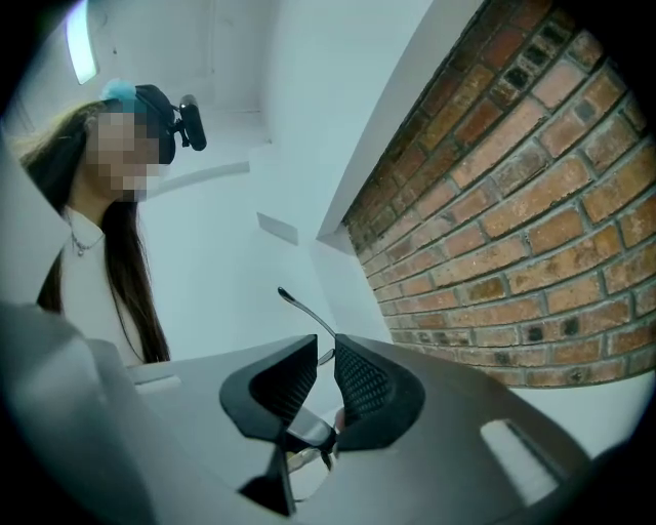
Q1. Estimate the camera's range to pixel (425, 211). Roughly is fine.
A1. approx. 35 cm

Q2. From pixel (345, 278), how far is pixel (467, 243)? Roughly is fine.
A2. approx. 48 cm

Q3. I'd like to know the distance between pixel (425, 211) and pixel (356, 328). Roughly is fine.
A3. approx. 51 cm

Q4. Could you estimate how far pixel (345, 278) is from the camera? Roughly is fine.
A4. approx. 67 cm

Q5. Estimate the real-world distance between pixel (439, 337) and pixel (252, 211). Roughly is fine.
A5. approx. 97 cm

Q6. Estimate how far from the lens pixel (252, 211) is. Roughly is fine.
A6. approx. 77 cm

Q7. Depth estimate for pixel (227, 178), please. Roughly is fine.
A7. approx. 80 cm

